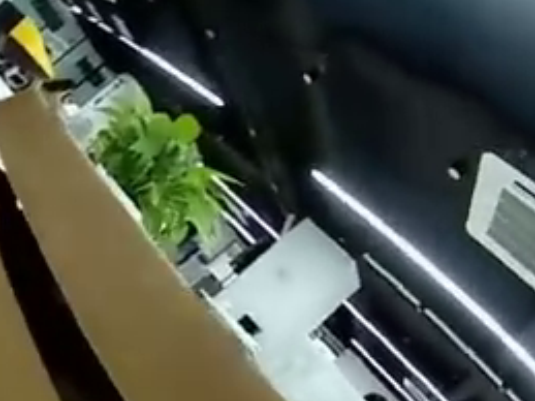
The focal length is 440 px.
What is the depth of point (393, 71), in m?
2.625
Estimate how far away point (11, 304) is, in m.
0.168
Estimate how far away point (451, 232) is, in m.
3.362
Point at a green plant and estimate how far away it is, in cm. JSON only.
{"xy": [147, 149], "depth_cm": 80.6}
